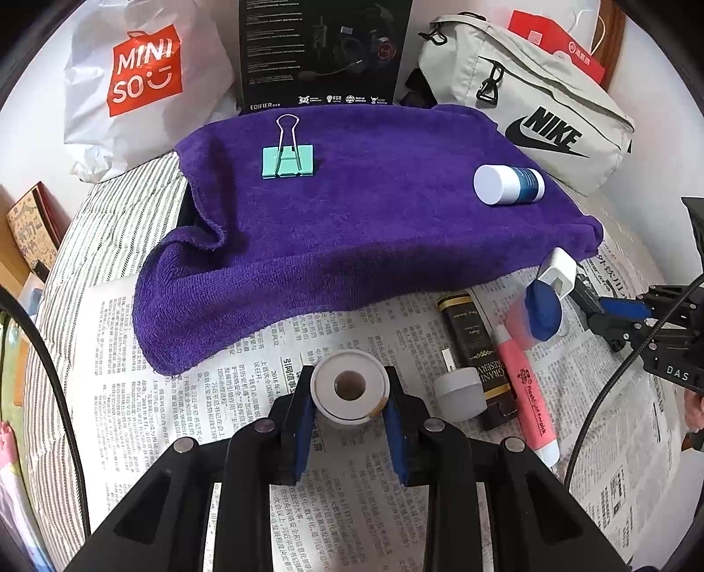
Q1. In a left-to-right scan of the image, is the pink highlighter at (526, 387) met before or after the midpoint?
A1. after

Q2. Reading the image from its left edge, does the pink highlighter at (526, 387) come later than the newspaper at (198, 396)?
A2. yes

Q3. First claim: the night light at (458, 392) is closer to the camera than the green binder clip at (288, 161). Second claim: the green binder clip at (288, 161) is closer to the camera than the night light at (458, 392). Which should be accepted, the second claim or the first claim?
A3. the first claim

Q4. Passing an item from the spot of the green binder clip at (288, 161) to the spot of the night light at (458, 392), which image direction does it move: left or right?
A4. right

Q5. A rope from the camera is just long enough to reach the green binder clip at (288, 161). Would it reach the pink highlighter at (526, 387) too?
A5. yes

